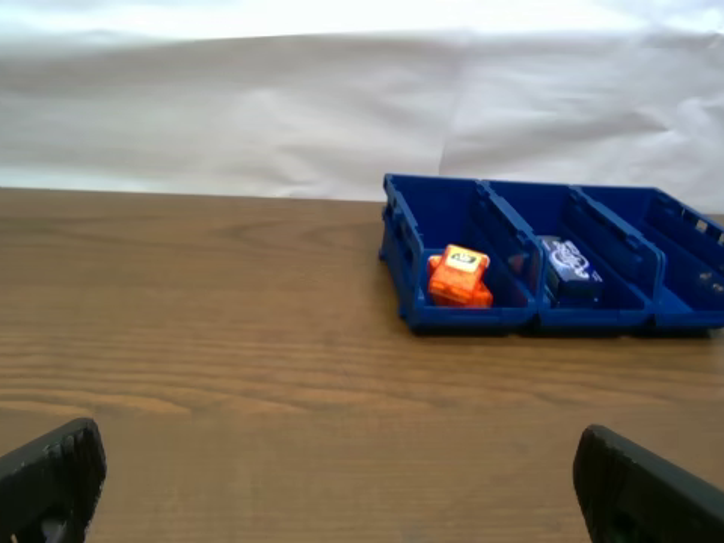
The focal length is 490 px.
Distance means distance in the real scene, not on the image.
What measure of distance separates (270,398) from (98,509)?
0.387 ft

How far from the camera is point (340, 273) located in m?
0.48

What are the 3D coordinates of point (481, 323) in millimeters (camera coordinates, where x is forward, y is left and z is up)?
(395, -94, -41)

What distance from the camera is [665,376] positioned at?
400 millimetres

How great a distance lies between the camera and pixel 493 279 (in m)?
0.44

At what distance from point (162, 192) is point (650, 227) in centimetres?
56.1

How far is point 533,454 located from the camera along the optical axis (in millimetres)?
315

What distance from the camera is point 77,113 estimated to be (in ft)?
1.76

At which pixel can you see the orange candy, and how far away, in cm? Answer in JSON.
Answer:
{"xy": [459, 278], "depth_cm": 40.5}

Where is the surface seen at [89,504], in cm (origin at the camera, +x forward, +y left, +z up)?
(9.2, 5.4, -4.6)

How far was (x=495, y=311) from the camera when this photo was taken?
388 mm

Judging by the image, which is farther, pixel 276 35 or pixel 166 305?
pixel 276 35

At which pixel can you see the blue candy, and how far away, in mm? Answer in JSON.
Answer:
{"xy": [566, 263], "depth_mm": 443}

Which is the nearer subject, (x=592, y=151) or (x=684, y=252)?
(x=684, y=252)

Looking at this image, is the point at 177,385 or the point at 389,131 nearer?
the point at 177,385

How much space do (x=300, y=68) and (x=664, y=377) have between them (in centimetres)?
45.8

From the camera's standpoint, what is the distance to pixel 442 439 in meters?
0.32

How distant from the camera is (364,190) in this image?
2.056 feet

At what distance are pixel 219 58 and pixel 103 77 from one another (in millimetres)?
132
